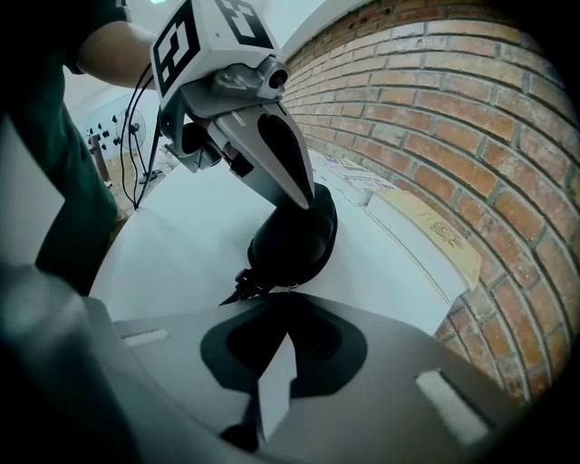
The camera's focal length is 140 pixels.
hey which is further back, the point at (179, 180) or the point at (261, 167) The point at (179, 180)
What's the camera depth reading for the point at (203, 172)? 31.9 cm
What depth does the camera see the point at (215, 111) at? 6.4 cm
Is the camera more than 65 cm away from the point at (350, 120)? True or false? False
